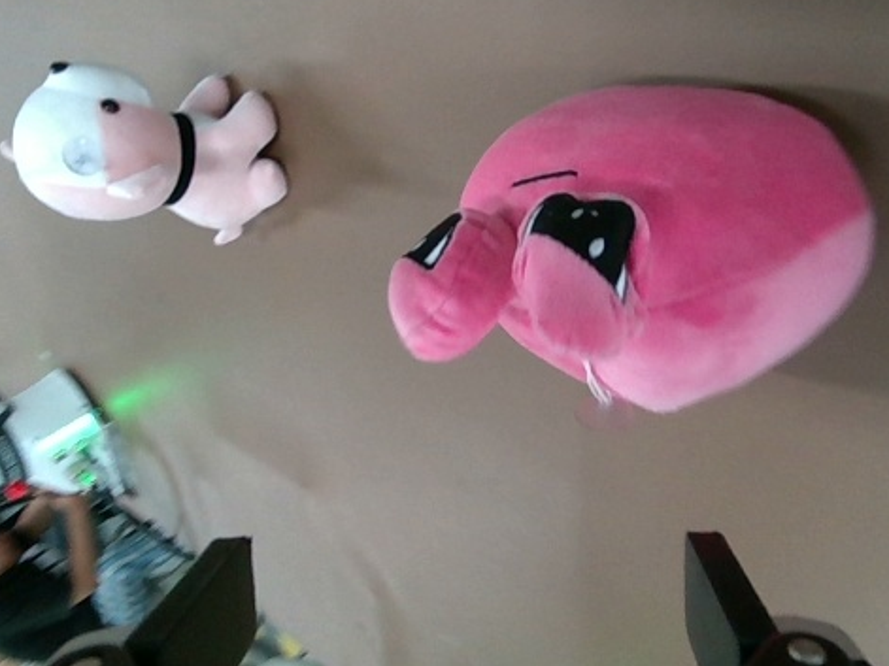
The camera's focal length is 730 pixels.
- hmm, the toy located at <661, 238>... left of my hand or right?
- Hmm, right.
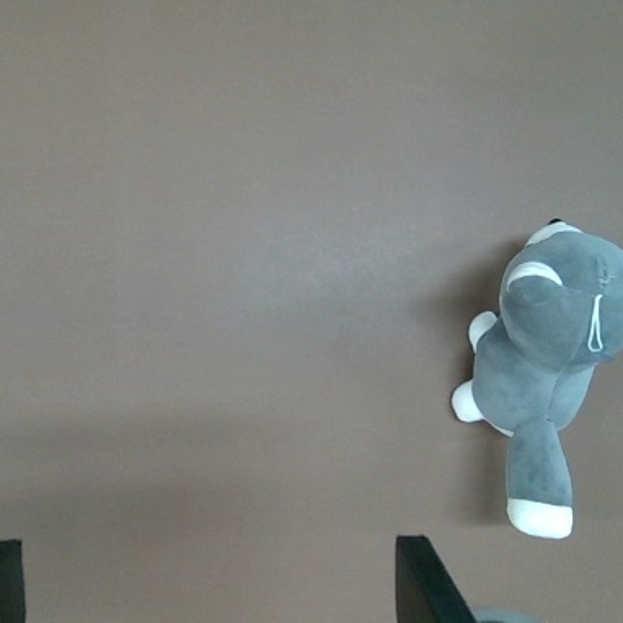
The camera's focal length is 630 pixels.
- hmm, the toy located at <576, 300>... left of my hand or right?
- Hmm, right.
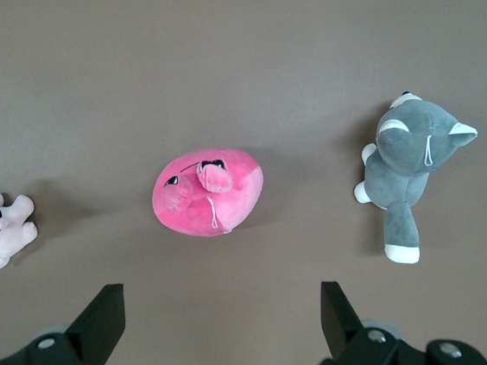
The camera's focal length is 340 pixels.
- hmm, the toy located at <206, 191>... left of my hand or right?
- Hmm, left.
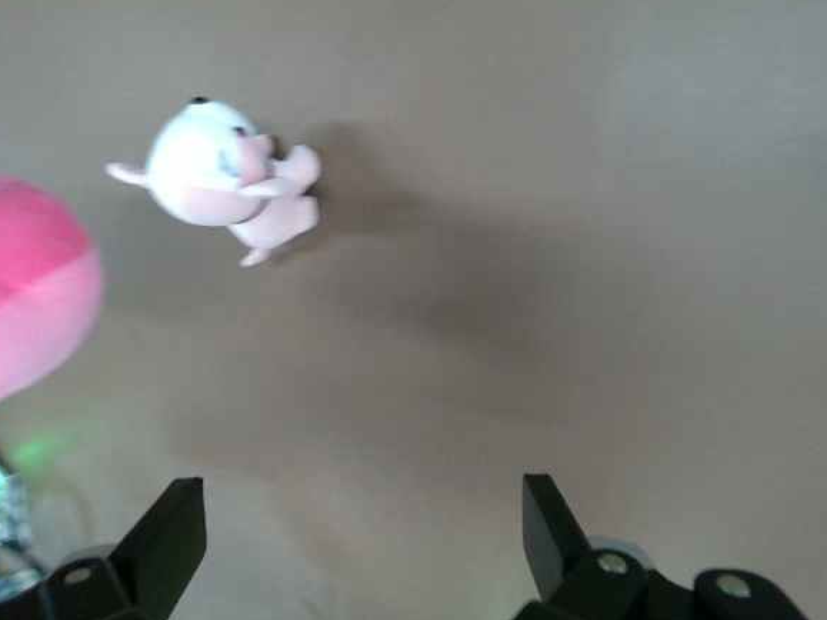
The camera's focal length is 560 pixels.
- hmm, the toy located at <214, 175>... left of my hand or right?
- Hmm, left.
